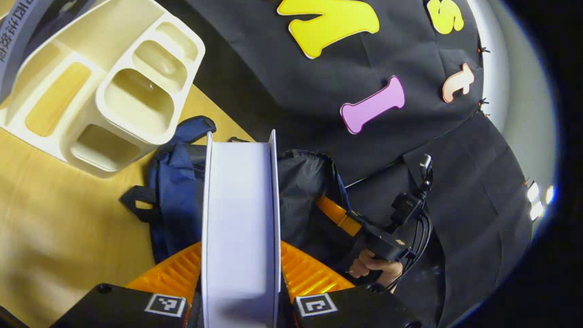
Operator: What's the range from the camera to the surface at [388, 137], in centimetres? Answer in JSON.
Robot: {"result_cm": 87.9}
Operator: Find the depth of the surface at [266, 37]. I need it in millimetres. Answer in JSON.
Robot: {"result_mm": 470}
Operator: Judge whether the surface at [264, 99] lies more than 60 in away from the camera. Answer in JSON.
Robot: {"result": false}
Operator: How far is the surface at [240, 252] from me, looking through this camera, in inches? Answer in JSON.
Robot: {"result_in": 3.9}
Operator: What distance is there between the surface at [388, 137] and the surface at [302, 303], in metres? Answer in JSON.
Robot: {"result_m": 0.937}
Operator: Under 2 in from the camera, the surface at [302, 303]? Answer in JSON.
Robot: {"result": false}
